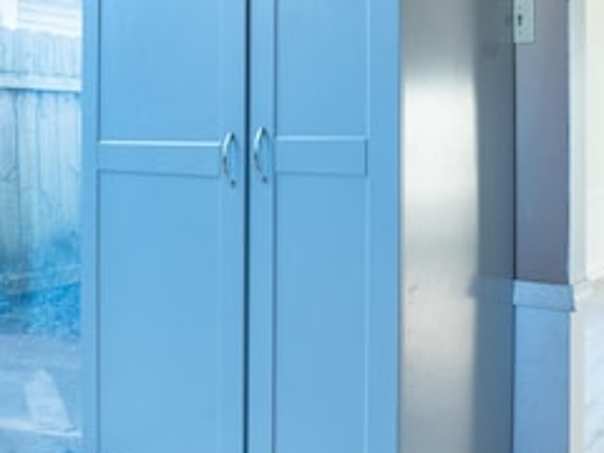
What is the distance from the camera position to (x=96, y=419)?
2.26m

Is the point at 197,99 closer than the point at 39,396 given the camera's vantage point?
Yes

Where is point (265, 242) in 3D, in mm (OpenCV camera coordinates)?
(-88, 32, 1789)

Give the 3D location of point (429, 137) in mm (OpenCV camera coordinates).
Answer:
(279, -201, 1634)

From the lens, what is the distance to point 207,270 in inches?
75.7

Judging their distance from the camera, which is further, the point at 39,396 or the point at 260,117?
the point at 39,396

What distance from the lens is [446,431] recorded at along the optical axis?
1784 millimetres

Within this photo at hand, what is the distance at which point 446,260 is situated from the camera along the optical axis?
173 cm

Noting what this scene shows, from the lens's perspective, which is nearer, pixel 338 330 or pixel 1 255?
pixel 338 330

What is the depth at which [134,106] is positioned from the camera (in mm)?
2047

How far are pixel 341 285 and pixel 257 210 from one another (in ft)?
0.93

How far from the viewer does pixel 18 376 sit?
2.35 meters

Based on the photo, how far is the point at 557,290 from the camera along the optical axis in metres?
1.96

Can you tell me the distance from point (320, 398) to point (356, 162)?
541 mm

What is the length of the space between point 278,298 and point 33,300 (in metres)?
0.97

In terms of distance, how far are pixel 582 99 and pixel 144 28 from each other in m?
1.21

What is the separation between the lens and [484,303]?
1.91m

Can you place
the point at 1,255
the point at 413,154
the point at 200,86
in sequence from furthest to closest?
1. the point at 1,255
2. the point at 200,86
3. the point at 413,154

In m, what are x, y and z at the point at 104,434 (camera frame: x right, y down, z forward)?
(-0.57, 0.59, 2.24)

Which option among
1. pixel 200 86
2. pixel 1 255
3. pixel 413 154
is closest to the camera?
pixel 413 154

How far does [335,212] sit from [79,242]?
1098mm

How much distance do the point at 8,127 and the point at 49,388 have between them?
84 centimetres

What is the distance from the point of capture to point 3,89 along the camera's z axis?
7.20ft
